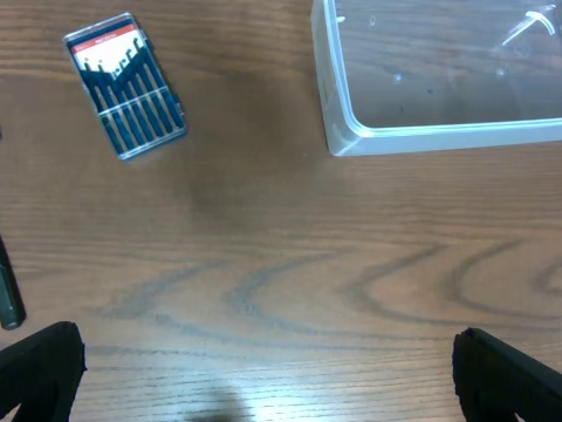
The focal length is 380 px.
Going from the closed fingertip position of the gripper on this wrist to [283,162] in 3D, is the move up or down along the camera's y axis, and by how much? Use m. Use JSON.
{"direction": "up", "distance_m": 0.081}

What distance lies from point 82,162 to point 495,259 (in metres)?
0.414

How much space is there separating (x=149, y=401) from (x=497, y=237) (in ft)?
1.207

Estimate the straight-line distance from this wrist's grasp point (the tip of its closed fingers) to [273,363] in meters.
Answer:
0.269

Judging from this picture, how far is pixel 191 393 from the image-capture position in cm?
32.9

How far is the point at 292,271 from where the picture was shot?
1.174 ft

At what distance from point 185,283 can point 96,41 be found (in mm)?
248

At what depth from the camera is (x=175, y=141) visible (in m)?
0.361

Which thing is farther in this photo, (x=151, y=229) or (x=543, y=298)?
(x=543, y=298)

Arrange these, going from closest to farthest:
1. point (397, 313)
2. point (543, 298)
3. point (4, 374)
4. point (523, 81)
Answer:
1. point (4, 374)
2. point (397, 313)
3. point (543, 298)
4. point (523, 81)

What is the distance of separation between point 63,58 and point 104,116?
77mm

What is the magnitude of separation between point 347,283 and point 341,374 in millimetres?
83

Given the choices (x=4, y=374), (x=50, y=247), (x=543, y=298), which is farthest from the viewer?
(x=543, y=298)

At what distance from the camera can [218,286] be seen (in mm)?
346

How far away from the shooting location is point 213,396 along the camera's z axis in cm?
33.1

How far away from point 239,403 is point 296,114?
277mm

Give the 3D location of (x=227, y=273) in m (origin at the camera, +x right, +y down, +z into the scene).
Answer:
(-0.049, 0.058, 0.349)

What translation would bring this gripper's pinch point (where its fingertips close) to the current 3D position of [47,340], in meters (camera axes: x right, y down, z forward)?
(-0.047, -0.006, -0.015)

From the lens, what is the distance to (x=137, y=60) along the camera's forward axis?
0.361m

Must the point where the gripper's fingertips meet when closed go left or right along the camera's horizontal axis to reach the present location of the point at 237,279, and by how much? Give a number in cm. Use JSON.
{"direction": "left", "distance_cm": 3.7}

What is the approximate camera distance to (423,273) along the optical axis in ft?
1.232

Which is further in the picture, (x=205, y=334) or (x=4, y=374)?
(x=205, y=334)

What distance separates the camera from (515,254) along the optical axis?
15.45 inches

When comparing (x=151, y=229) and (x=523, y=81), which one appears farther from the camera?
(x=523, y=81)

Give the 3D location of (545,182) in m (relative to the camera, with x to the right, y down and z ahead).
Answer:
(0.281, -0.031, 0.410)

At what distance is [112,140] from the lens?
0.345 metres

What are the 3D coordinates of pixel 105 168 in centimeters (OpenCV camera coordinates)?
(-16.3, -4.0, 34.9)
